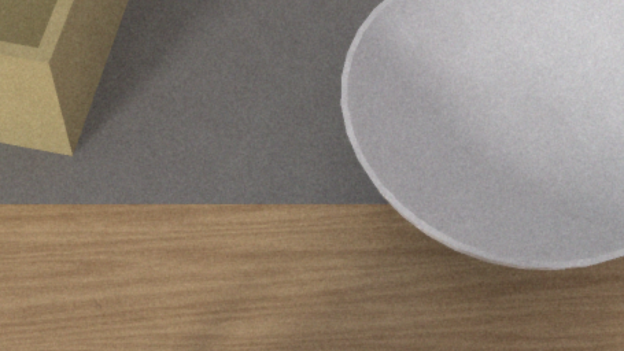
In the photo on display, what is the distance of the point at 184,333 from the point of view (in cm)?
49.4

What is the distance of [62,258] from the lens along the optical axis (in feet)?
1.676

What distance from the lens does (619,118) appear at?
0.552m

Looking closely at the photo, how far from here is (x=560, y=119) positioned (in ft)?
1.833

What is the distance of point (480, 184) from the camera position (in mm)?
537

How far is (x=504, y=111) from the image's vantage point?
56.0 cm

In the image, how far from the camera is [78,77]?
1.721 feet

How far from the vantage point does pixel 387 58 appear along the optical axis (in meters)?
0.547
